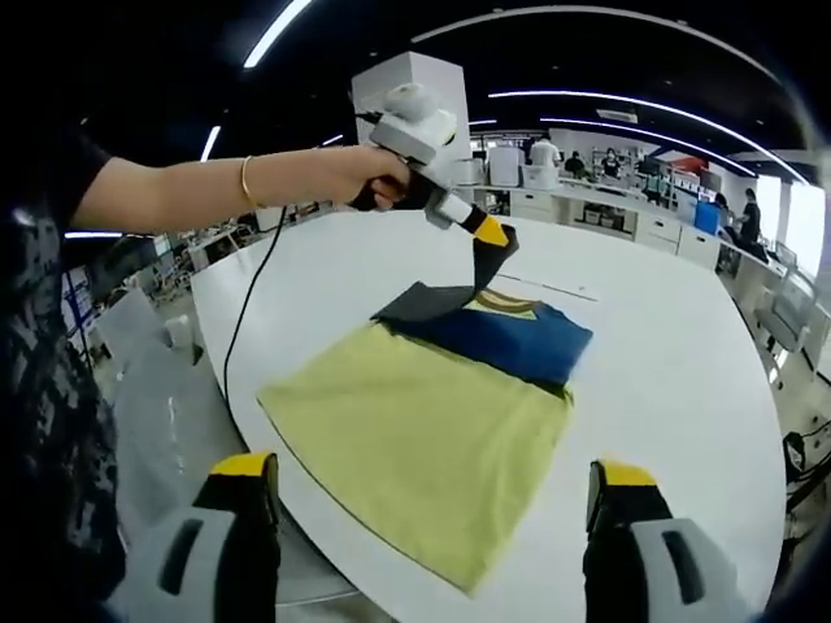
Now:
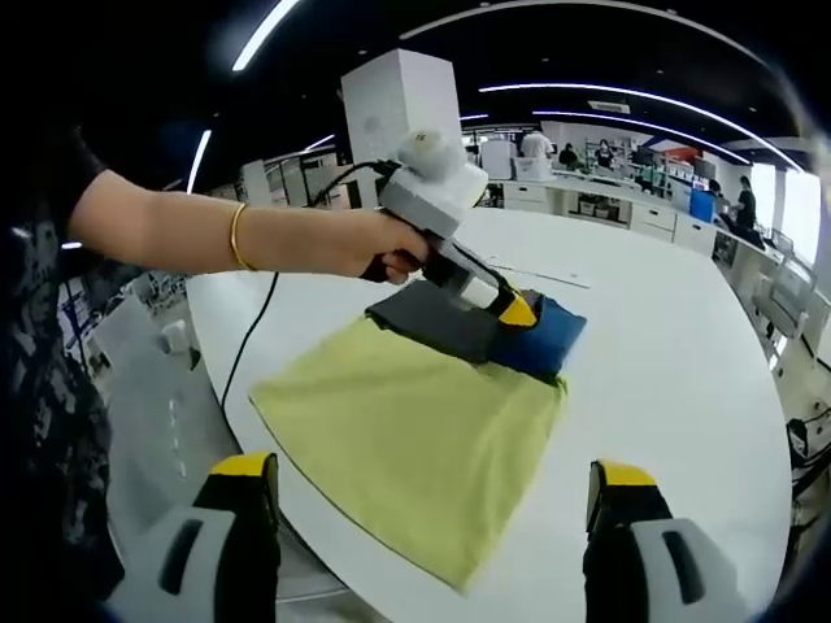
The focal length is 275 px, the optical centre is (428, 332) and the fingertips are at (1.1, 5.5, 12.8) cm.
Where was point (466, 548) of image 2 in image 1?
[475, 552]
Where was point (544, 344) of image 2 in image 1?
[551, 355]
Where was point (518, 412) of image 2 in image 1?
[526, 421]
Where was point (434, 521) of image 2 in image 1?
[443, 525]
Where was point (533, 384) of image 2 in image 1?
[540, 395]
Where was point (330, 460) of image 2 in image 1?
[339, 462]
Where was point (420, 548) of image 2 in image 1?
[428, 551]
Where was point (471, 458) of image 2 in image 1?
[480, 464]
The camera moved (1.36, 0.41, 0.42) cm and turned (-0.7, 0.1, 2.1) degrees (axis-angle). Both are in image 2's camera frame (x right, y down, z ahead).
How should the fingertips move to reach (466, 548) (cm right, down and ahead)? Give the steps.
In image 1: (475, 552)
Lens distortion: too large to triangulate
Depth ≈ 16.5 cm
Right of the camera ≈ 3.0 cm
Down from the camera ≈ 16.9 cm
Offset = (right, down, depth) − fingertips = (3.0, 16.9, 16.5) − (1.1, 5.5, 12.8) = (1.9, 11.4, 3.7) cm
Is that point where the fingertips would close? no
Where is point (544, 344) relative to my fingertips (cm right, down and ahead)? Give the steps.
In image 1: (551, 355)
Lens distortion: small
Without the rotation = (551, 355) rotated by (0.7, -0.1, -2.1) degrees = (551, 347)
Disparity in x = 551 − 544 = 7 px, too small to triangulate
Depth ≈ 33.9 cm
Right of the camera ≈ 15.3 cm
Down from the camera ≈ 1.5 cm
Offset = (right, down, depth) − fingertips = (15.3, 1.5, 33.9) − (1.1, 5.5, 12.8) = (14.2, -4.0, 21.1) cm
Is that point where the fingertips would close? no
